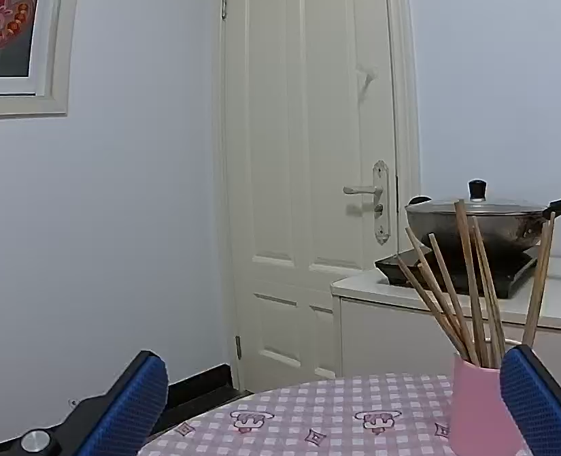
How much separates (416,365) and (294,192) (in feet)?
3.071

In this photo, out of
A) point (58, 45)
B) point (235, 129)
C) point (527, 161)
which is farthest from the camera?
point (235, 129)

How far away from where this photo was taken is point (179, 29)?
5.507 ft

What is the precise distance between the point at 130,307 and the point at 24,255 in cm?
48.7

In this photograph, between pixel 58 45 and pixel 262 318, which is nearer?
pixel 58 45

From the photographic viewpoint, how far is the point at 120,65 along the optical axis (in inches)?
59.74

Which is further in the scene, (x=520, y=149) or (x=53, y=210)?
(x=53, y=210)

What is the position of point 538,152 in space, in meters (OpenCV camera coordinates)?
(0.651, -0.199, 0.918)

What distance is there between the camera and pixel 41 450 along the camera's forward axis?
0.067 meters

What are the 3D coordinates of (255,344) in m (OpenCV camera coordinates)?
(-0.117, 0.504, 1.794)

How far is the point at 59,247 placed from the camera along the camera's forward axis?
4.595ft

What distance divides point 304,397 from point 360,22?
1176 mm

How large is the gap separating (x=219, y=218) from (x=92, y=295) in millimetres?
650

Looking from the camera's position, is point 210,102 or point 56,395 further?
point 210,102

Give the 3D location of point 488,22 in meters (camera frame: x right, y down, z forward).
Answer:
(0.554, -0.572, 0.956)

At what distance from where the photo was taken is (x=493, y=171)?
1.014m

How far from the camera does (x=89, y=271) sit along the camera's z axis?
58.42 inches

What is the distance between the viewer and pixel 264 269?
169.2 cm

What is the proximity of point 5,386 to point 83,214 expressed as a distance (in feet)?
2.365

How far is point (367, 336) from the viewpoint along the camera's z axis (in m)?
0.764

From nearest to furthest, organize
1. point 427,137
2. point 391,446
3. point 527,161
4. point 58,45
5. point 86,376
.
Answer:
point 391,446 < point 527,161 < point 427,137 < point 58,45 < point 86,376

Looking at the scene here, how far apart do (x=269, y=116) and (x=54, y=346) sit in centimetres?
120.0

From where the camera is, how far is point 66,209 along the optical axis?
1.419 m
